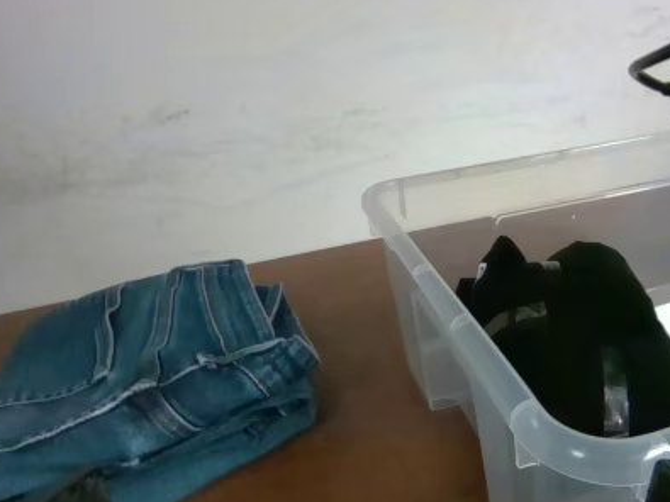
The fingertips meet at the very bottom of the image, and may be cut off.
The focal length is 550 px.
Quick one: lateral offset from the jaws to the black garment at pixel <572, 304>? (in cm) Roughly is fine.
12 cm right
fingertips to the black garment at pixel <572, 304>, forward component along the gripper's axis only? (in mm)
230 mm
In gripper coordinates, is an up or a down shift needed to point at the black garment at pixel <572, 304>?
Down
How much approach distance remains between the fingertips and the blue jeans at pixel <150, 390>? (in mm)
185 mm
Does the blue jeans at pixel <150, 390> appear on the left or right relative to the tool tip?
Left
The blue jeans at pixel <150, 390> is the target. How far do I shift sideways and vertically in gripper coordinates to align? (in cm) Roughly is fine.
13 cm left and 11 cm down
